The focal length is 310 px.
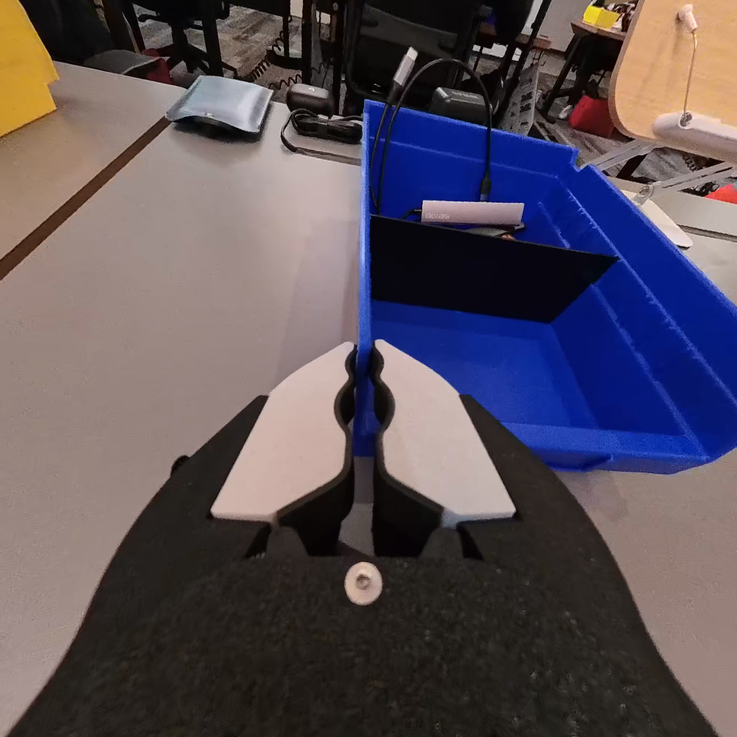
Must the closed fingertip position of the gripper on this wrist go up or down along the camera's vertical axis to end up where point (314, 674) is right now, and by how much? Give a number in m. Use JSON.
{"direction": "down", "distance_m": 0.050}

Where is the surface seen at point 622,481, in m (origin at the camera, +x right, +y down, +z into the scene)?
(0.176, 0.078, 0.214)

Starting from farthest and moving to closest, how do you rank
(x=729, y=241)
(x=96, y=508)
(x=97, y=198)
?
(x=729, y=241), (x=97, y=198), (x=96, y=508)

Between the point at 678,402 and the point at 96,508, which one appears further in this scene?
the point at 678,402

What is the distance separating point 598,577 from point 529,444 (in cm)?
11.0

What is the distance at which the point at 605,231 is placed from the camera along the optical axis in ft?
0.833

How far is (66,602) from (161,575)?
13.9 centimetres

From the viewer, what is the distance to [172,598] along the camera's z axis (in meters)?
0.051

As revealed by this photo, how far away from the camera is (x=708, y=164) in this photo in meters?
3.525

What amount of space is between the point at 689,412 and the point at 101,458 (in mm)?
336

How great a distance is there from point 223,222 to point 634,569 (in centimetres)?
41.6

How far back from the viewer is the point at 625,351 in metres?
0.222

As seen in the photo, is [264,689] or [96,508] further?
[96,508]

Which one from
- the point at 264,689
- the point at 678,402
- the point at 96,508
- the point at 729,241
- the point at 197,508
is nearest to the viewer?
the point at 264,689

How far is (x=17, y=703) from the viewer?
0.379ft

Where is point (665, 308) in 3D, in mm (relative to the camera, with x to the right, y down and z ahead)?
(196, -40, 204)

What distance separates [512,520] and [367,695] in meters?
0.039

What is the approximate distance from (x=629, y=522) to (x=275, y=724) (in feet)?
0.809

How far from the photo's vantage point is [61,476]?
16.0cm

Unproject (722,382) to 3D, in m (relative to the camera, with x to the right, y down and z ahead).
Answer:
(0.196, 0.008, 0.171)

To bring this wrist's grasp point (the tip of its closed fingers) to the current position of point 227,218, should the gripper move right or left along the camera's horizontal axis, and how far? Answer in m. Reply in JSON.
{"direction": "left", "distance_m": 0.140}

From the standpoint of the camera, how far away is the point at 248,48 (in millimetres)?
3071

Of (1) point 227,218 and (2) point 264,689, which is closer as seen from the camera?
(2) point 264,689

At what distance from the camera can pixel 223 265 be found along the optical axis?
0.270 metres

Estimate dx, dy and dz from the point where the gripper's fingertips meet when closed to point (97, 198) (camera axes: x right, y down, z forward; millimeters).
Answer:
(-253, -150, 148)

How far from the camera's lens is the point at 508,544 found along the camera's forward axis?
0.058 meters

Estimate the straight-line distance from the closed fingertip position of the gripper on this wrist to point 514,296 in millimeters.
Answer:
186
